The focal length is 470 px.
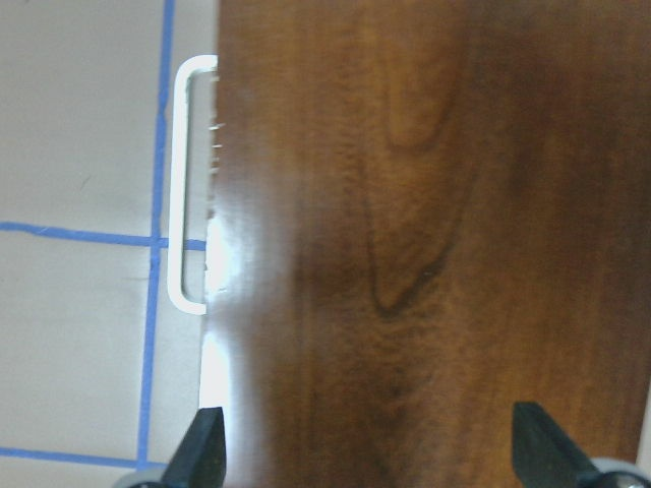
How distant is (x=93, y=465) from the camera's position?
19.32 inches

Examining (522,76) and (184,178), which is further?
(184,178)

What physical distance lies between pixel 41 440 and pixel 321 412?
1.250ft

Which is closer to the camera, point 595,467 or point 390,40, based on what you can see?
point 595,467

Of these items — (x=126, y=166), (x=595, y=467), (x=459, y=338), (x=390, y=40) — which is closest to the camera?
(x=595, y=467)

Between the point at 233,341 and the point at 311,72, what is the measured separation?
150 millimetres

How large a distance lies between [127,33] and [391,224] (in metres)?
0.345

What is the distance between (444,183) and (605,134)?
0.091 metres

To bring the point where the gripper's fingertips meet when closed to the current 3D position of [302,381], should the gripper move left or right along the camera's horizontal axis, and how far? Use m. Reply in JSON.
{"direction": "left", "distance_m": 0.027}

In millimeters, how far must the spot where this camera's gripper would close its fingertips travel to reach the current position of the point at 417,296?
111

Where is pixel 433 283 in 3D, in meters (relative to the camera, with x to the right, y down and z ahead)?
(0.058, 0.021, 0.260)

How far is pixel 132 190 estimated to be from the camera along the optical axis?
0.458m

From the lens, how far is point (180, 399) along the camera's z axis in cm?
48.5

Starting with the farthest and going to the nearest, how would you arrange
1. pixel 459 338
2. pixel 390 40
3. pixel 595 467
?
pixel 459 338, pixel 390 40, pixel 595 467

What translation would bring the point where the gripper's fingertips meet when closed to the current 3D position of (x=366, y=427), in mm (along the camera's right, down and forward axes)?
(10, 47, 110)

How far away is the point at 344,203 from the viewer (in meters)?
0.253

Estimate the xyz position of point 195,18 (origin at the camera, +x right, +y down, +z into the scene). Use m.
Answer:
(-0.124, -0.213, 0.441)

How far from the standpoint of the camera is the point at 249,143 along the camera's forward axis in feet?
0.811

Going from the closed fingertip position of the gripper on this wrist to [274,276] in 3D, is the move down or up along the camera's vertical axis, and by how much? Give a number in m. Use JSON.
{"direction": "up", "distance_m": 0.041}

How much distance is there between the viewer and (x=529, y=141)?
0.828 feet

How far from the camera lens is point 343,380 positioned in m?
0.266

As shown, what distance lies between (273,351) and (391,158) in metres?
0.124

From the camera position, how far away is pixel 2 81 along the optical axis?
44.3 centimetres

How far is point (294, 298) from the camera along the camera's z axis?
258mm

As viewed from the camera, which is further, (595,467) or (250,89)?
(250,89)

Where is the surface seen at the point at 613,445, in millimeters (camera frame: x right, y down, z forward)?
(168, 118, 277)

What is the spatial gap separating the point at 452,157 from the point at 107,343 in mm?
393
